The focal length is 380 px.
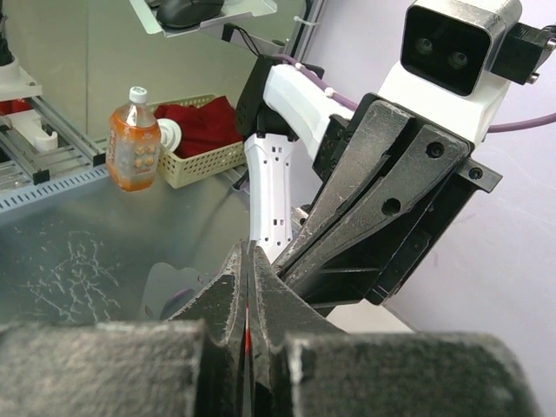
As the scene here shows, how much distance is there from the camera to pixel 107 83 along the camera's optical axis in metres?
1.46

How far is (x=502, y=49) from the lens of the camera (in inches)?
6.92

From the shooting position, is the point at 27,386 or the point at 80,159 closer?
the point at 27,386

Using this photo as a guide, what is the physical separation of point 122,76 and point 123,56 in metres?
0.07

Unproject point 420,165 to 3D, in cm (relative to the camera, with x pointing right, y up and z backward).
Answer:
(6.5, 2.0, -17.8)

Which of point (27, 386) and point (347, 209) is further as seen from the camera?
point (347, 209)

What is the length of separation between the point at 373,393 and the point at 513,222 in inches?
27.26

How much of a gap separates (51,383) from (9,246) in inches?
26.31

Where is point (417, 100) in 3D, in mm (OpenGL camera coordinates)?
(70, 55, -194)

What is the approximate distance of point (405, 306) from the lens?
79.2cm

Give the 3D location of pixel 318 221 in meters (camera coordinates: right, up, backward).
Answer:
(0.019, -0.006, -0.181)

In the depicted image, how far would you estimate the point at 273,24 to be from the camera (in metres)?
0.71

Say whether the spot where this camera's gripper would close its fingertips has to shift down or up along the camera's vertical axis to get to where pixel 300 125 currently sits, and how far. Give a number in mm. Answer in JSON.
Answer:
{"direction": "up", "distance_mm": 109}

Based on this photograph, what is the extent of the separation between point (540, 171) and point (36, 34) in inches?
80.25

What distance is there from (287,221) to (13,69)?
72.3 cm

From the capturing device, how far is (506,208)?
0.62 m

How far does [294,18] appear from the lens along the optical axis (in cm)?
66.7

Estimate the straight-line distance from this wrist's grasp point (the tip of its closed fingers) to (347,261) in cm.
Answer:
6.6

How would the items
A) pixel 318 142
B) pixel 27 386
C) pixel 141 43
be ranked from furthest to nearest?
pixel 141 43 → pixel 318 142 → pixel 27 386

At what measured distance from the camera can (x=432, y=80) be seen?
0.630 feet

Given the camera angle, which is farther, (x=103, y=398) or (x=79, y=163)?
(x=79, y=163)

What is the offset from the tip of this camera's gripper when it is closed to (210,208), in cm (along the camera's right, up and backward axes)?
(-13.0, 1.8, -63.2)

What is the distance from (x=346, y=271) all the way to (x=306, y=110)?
25.9cm

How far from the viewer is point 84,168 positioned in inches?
28.76

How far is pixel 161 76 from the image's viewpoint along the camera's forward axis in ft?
4.11

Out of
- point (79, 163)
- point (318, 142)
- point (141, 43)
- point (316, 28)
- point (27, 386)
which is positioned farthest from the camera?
point (141, 43)

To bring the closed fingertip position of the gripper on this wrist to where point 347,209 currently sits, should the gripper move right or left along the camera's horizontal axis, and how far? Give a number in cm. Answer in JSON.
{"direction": "right", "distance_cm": 4.5}
